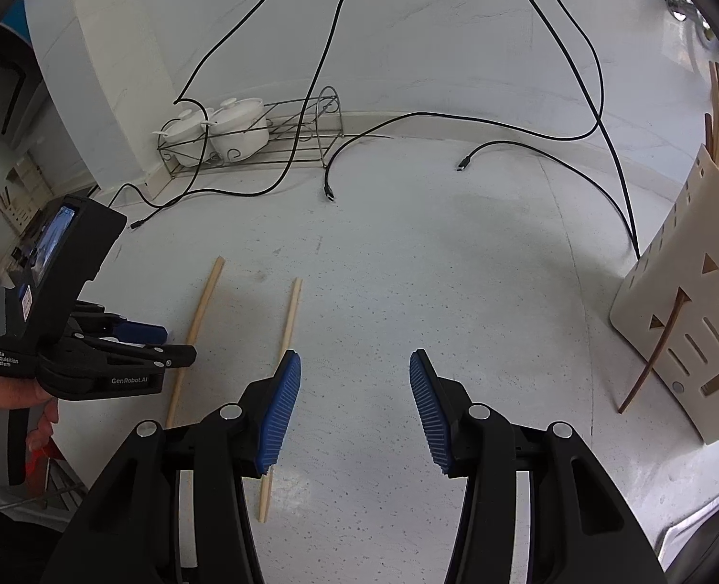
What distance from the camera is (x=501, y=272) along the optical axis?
0.235 metres

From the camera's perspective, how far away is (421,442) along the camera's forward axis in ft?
0.553

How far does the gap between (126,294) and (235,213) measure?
17.5 cm

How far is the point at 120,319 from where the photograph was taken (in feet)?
0.602

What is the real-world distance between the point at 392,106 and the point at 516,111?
0.179m

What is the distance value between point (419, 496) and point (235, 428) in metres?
0.139

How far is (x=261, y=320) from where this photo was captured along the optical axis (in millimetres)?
235

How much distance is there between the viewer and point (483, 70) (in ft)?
0.907

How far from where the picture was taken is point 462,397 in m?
0.086

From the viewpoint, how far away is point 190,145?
0.362 metres

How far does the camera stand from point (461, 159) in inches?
13.42

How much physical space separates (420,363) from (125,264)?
1.324 ft

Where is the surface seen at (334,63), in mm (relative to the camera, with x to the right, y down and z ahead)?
(-34, -318, 319)

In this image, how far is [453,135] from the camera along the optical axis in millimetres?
363

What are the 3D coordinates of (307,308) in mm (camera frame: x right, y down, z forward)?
(-42, 14, 238)

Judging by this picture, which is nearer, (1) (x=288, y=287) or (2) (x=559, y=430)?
(2) (x=559, y=430)

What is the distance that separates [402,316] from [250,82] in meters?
0.432

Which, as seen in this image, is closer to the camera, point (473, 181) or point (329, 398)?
point (329, 398)

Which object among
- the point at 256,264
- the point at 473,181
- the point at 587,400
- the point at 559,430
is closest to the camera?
the point at 559,430

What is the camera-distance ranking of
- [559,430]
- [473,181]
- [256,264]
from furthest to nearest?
[473,181] > [256,264] > [559,430]

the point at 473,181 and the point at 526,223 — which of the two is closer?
the point at 526,223

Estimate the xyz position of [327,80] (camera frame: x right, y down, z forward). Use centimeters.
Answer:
(-4.4, -30.5, 34.3)

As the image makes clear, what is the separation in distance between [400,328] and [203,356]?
16.6 centimetres
